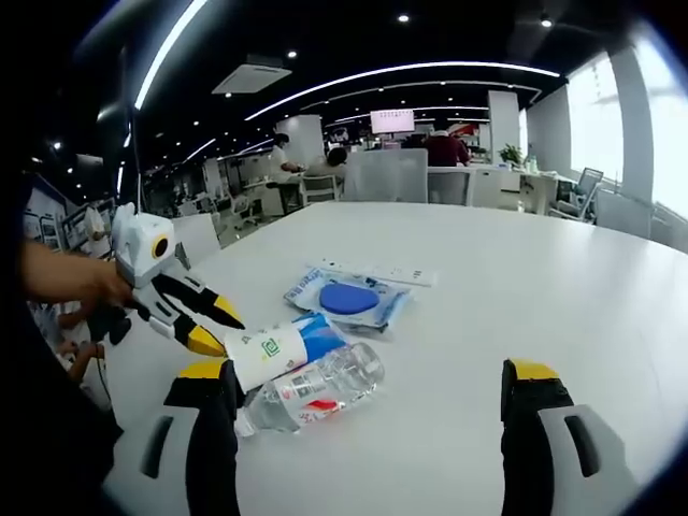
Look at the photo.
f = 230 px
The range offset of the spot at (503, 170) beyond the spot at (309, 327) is 2.22 m.
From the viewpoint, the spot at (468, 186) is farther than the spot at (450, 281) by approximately 0.79 m.
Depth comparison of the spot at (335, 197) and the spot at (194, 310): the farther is the spot at (335, 197).
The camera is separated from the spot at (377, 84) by 3.99 m.
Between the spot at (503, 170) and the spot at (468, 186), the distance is 2.01 m.
